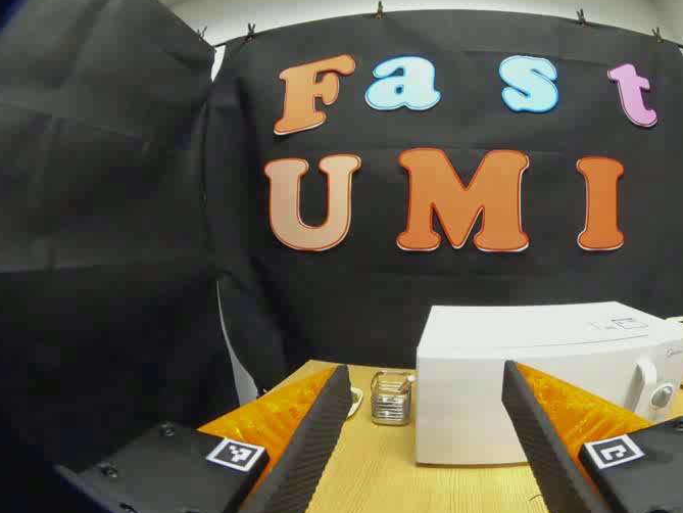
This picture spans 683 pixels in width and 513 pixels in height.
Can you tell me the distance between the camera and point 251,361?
3.831 ft

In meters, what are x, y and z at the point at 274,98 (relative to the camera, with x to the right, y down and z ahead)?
(-0.270, -0.616, 1.024)

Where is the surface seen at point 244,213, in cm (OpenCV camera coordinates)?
(-35.4, -16.7, 113.4)

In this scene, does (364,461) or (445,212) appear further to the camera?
(445,212)

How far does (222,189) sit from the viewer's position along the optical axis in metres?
1.12

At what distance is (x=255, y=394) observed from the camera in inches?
47.77

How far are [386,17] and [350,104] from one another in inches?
18.08

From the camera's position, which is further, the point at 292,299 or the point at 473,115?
the point at 292,299

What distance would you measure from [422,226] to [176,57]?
1155 mm

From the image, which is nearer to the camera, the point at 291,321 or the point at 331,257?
the point at 331,257

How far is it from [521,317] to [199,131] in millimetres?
1232

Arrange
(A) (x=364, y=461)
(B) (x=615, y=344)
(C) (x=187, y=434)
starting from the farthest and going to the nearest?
1. (A) (x=364, y=461)
2. (B) (x=615, y=344)
3. (C) (x=187, y=434)

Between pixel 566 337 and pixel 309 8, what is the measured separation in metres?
1.51

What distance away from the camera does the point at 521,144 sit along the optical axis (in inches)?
30.64

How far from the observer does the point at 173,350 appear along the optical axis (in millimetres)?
889

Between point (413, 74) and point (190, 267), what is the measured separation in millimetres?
1014

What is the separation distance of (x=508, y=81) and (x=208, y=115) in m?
1.10

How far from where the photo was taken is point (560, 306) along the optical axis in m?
0.56

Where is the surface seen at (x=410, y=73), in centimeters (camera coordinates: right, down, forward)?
(19.2, -66.6, 87.9)

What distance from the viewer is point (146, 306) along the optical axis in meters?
0.82

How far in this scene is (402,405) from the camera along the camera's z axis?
0.59 m

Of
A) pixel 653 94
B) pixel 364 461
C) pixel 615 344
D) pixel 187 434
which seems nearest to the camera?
pixel 187 434

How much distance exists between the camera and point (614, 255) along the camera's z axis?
0.72 meters
